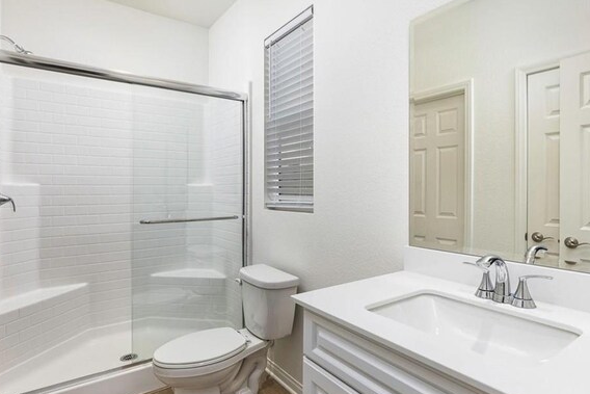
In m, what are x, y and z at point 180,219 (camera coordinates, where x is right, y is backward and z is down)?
(-0.74, -2.25, 0.15)

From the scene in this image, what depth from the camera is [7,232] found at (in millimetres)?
2236

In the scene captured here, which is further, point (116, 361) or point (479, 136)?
point (116, 361)

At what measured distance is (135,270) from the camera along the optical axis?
2187 millimetres

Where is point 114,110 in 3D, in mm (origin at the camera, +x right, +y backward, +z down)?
(-1445, -2784, -696)

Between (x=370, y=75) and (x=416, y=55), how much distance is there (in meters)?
0.24

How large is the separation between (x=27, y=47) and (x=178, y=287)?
6.66ft

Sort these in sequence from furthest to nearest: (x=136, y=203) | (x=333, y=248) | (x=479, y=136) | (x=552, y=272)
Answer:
(x=136, y=203)
(x=333, y=248)
(x=479, y=136)
(x=552, y=272)

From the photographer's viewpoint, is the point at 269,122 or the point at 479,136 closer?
the point at 479,136

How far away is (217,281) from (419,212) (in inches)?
61.1

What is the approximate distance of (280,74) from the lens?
2.17 metres

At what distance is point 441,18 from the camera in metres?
1.21

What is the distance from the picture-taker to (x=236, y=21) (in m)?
2.65

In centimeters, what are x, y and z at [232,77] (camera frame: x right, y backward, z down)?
(-50, -274, -96)

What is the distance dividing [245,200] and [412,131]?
1.43 m

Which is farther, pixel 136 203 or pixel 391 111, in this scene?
pixel 136 203

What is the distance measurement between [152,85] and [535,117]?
204cm

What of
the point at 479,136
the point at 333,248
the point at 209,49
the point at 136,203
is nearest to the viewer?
the point at 479,136

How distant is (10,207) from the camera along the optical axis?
226 centimetres

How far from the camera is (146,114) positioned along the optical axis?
2.20 metres

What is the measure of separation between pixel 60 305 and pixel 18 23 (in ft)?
6.54

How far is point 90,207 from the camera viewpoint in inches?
105

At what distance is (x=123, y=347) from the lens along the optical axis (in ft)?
7.77
